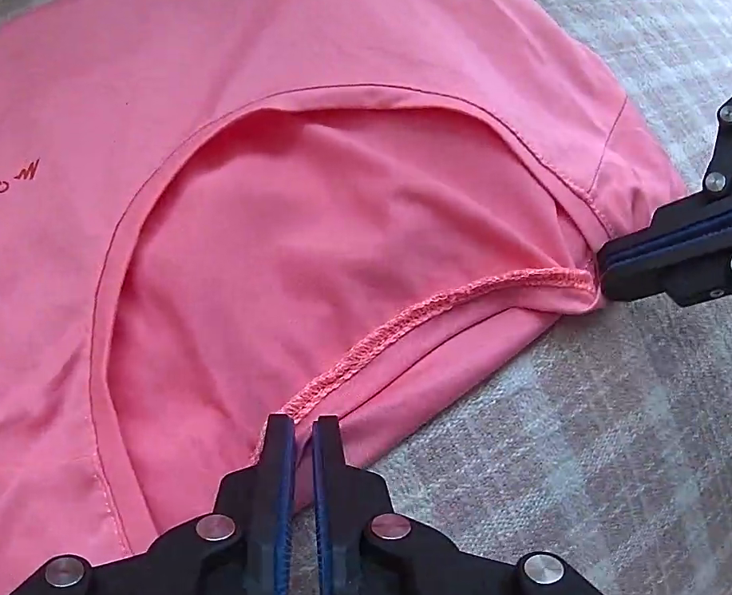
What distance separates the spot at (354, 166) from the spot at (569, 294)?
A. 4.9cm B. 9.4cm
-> B.
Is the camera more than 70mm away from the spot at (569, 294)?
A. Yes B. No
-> A.
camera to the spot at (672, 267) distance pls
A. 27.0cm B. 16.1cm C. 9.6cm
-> B.
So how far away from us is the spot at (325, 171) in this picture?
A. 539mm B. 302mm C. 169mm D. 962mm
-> C.
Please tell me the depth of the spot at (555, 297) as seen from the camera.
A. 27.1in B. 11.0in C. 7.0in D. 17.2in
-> C.
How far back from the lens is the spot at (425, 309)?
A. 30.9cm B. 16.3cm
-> B.
